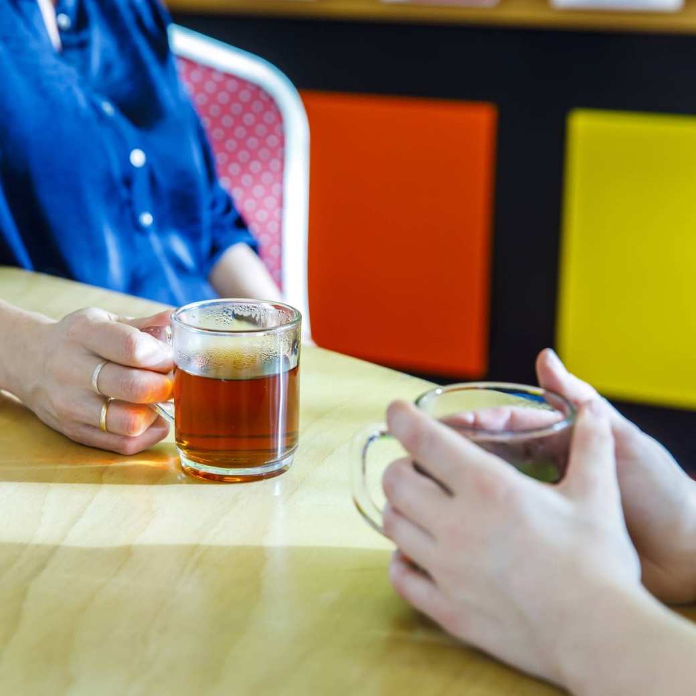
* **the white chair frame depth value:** 2.0 m
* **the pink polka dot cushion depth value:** 2.1 m
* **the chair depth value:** 2.0 m
